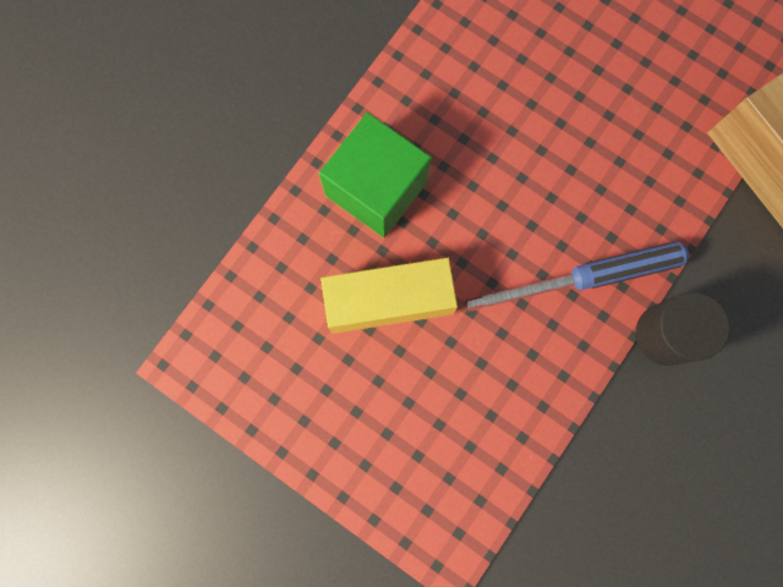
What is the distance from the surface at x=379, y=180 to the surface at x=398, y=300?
~3 inches

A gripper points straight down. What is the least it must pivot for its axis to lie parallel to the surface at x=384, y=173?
~90°

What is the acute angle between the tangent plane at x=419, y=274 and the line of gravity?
~90°

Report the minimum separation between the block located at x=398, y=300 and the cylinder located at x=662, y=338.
~4 inches

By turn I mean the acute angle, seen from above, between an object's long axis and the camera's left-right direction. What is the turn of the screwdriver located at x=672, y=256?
~14°

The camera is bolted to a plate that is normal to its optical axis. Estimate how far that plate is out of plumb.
~80°

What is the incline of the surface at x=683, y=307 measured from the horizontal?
~0°

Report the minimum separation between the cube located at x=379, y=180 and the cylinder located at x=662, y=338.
~6 inches

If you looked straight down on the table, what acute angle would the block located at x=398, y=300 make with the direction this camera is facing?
~81°

